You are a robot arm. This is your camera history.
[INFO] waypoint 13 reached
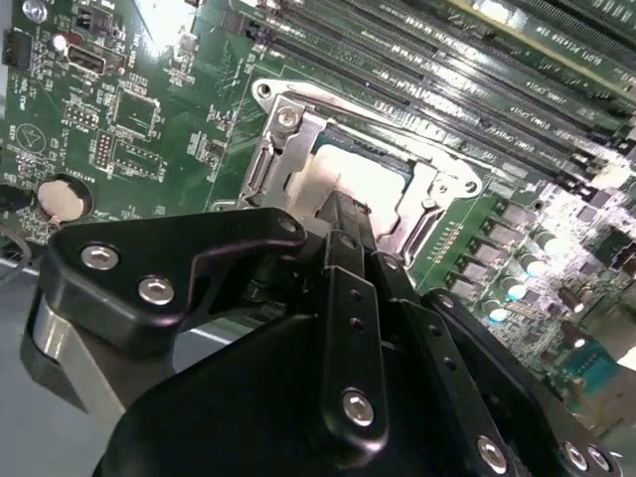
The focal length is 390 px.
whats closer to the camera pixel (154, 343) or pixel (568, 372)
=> pixel (154, 343)
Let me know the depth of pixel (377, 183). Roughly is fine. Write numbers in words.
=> one hundred sixty-three millimetres
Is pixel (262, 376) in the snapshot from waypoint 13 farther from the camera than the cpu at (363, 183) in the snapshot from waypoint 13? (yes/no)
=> no
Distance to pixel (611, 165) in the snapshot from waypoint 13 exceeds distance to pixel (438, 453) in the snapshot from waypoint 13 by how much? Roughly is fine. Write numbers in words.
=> seventy-nine millimetres
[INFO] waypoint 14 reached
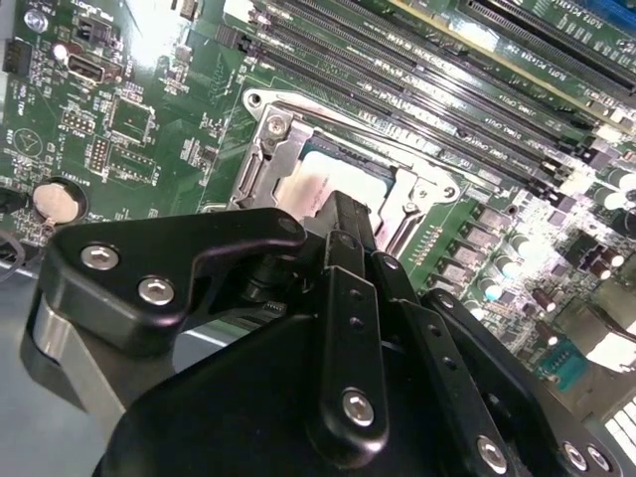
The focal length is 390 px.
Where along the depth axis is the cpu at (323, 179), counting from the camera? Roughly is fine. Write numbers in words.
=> one hundred seventy millimetres
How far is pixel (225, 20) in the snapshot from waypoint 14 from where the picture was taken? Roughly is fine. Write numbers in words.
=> one hundred thirty-eight millimetres
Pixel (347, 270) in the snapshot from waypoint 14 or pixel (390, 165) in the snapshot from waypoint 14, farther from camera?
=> pixel (390, 165) in the snapshot from waypoint 14
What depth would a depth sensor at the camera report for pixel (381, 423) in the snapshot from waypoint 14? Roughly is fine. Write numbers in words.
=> sixty-two millimetres
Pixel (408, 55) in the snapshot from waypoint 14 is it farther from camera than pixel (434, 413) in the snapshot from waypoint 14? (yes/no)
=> yes
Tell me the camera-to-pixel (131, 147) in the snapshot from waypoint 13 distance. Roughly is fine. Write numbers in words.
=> one hundred sixty-eight millimetres
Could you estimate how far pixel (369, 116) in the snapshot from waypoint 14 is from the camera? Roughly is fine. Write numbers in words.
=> one hundred sixty-five millimetres
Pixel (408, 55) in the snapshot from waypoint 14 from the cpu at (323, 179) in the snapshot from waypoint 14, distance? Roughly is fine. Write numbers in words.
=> sixty millimetres
